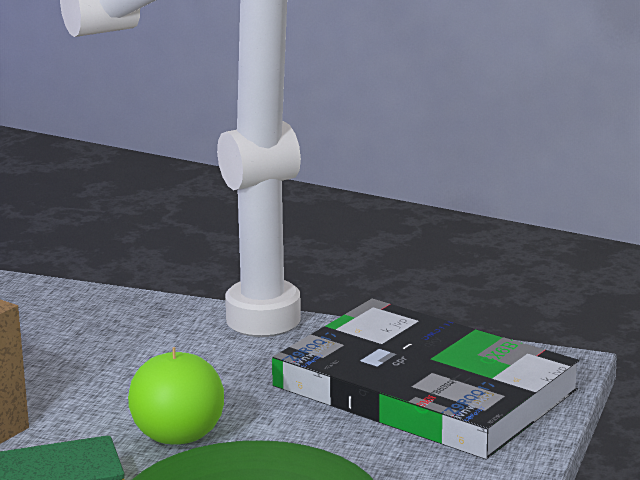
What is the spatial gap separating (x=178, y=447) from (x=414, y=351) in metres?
0.245

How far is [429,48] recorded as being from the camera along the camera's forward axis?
4189 millimetres

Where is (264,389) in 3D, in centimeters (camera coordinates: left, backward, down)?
(5.1, -157.1, 13.9)

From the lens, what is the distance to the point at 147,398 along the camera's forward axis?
144.0 cm

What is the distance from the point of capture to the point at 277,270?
5.468ft

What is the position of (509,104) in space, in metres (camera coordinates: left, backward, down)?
(-0.462, -4.133, -0.330)

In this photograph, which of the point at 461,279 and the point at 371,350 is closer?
the point at 371,350

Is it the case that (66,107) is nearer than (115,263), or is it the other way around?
(115,263)

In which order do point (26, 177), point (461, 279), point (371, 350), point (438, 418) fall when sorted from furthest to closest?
1. point (26, 177)
2. point (461, 279)
3. point (371, 350)
4. point (438, 418)

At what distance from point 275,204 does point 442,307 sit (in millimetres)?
2164

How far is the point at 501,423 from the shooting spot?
1.459 metres

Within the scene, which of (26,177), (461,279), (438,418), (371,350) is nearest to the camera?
(438,418)

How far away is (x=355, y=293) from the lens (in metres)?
3.849

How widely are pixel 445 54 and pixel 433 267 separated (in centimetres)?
55.7

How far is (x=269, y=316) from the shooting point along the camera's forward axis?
1.662 m

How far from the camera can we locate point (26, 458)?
1389 millimetres

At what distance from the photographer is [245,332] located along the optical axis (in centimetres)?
167.2

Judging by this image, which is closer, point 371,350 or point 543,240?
point 371,350

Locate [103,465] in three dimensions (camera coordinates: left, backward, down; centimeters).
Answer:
(17.6, -137.7, 18.3)

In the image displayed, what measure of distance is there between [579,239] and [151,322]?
2.547 m

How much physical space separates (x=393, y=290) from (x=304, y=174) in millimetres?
737

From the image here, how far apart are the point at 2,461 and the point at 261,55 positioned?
443mm

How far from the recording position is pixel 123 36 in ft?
15.249
